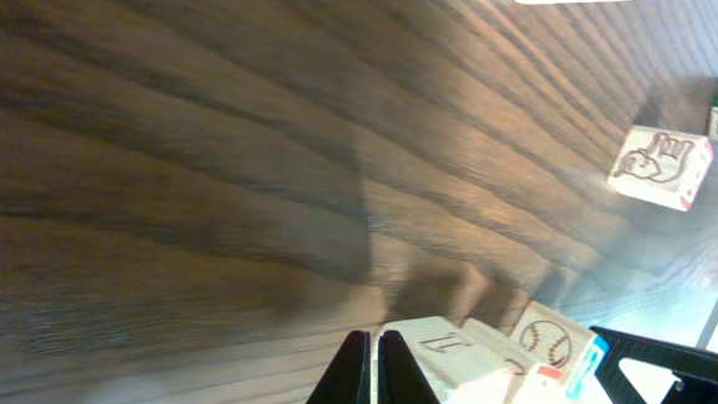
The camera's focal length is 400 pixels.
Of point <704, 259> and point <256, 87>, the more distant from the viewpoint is point <704, 259>.
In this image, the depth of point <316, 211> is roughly 9.3 cm.
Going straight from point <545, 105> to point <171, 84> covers 12.0 cm.
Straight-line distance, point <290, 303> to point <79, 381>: 4.2 cm.
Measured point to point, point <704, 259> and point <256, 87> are 59.0 cm apart.
